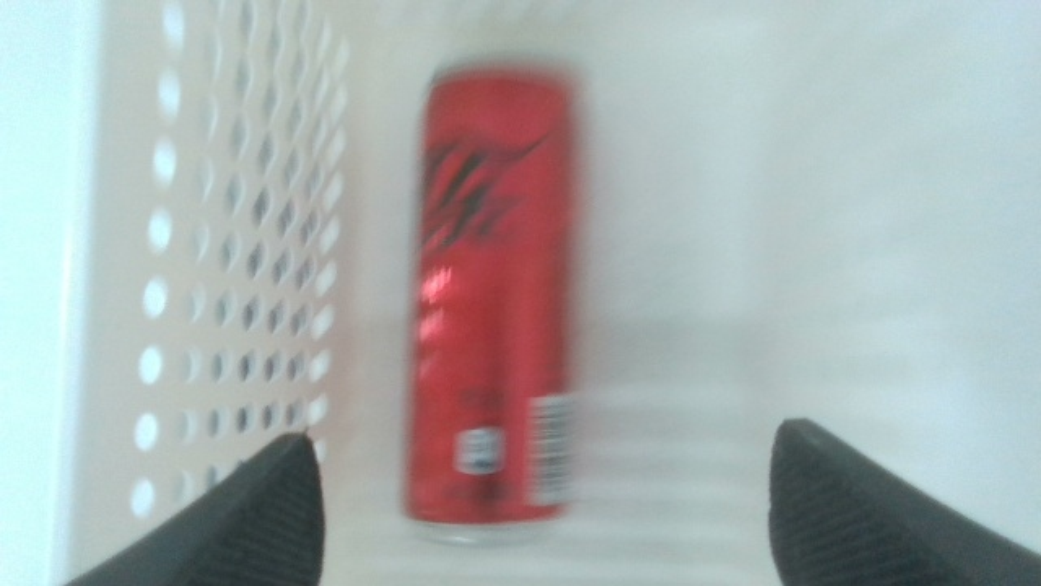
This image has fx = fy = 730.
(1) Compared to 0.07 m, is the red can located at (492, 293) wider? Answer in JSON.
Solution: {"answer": false}
